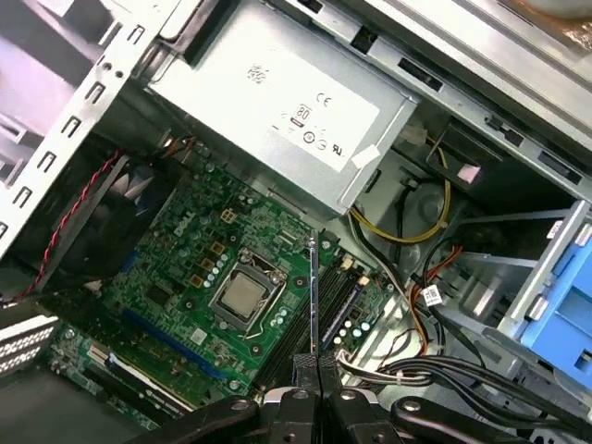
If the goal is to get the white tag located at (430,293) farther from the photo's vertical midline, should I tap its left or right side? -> Left
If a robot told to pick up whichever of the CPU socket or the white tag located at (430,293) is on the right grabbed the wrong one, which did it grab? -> The CPU socket
